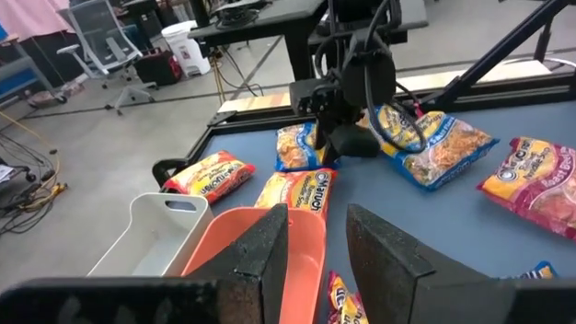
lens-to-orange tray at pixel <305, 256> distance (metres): 0.381
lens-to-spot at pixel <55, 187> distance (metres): 2.442
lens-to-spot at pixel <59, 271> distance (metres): 1.719
